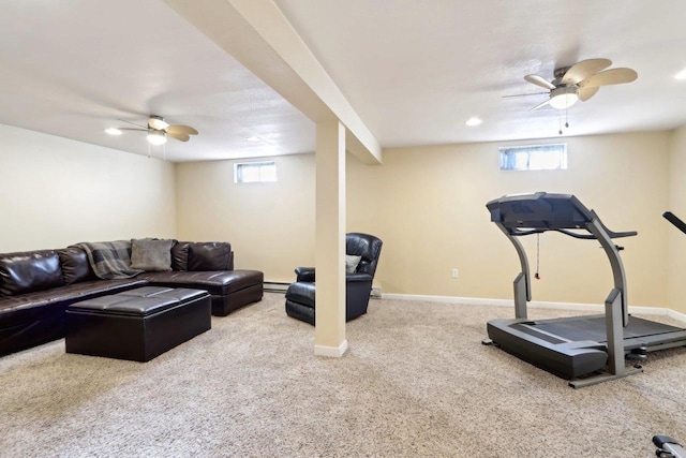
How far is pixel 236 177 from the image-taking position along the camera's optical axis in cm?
561

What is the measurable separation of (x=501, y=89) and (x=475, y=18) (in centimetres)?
110

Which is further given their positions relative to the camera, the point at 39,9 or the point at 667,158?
the point at 667,158

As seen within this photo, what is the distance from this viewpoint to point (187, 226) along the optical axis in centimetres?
588

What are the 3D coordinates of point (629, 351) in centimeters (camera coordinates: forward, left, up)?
(260, -236, -101)

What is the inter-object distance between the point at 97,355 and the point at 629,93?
519 centimetres

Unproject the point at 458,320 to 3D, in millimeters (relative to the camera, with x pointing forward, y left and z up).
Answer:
(3785, -1381, -1092)

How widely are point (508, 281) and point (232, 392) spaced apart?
383cm

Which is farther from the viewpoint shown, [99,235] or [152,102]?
[99,235]

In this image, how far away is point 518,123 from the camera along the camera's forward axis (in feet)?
11.8

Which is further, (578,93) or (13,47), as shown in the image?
(578,93)

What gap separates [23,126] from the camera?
144 inches

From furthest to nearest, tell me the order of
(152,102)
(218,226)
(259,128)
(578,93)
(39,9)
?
1. (218,226)
2. (259,128)
3. (152,102)
4. (578,93)
5. (39,9)

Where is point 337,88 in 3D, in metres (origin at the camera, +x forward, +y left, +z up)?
(2.55, 0.05, 1.14)

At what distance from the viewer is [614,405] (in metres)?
2.01

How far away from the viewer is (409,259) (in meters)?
4.77

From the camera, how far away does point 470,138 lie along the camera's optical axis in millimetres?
4273

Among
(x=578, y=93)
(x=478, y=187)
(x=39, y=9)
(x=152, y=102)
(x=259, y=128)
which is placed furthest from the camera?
(x=478, y=187)

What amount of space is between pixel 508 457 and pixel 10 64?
13.0 feet

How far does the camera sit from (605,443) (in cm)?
167

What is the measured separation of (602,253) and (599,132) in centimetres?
155

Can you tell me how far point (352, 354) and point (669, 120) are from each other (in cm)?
428

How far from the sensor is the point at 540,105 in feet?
8.61
